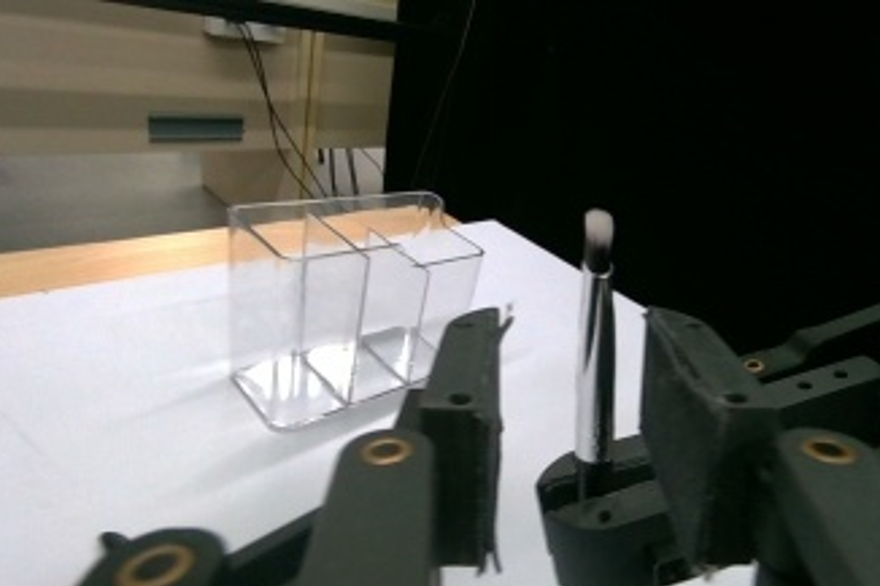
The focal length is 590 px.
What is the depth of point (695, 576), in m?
0.12
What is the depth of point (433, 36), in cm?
130.2
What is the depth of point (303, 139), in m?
1.51
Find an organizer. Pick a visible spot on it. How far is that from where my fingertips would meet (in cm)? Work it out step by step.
Where the fingertips would meet: at (566, 357), depth ≈ 11.2 cm
Organizer: at (354, 268), depth ≈ 27.8 cm
Ahead = object depth - fingertip depth = 27.8 - 11.2 = 16.6 cm
Right of the fingertips ≈ -8.5 cm
Down from the fingertips ≈ -3.2 cm
Total distance = √(ahead² + right² + down²) = √(16.6² + (-8.5)² + (-3.2)²) = 18.9 cm
